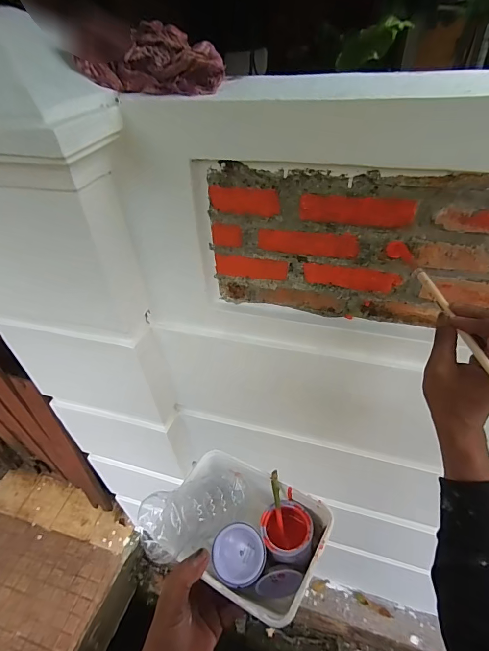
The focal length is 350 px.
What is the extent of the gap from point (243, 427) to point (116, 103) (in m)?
0.720

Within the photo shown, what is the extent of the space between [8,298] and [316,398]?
72.7 centimetres

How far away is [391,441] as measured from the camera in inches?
28.50

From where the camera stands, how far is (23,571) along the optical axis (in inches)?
56.56

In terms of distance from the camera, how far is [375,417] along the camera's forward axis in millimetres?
727

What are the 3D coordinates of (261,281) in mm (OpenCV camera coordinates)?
(30, -79, 624)

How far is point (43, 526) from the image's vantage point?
155.1 centimetres

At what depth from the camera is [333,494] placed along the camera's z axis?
2.635 ft

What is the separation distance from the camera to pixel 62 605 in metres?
1.345

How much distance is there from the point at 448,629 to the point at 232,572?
0.216m

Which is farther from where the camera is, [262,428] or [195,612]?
[262,428]

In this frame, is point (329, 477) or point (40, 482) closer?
point (329, 477)

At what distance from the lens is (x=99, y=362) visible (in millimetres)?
1049

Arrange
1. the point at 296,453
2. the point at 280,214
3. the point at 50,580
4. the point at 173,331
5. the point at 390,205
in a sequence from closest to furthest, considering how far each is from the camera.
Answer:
the point at 390,205 → the point at 280,214 → the point at 173,331 → the point at 296,453 → the point at 50,580

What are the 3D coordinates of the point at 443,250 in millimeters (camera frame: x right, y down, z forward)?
(277, -104, 490)

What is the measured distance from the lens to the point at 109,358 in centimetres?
107.0

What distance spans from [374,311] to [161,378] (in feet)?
1.620

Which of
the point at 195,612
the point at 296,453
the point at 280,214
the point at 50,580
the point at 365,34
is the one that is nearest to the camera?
the point at 195,612

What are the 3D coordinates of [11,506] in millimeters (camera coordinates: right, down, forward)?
(-1076, 838, 1624)

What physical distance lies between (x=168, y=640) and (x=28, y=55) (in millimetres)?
680

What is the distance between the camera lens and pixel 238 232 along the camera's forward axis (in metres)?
0.575

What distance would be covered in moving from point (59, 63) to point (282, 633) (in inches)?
74.21

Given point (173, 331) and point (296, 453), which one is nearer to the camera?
point (173, 331)
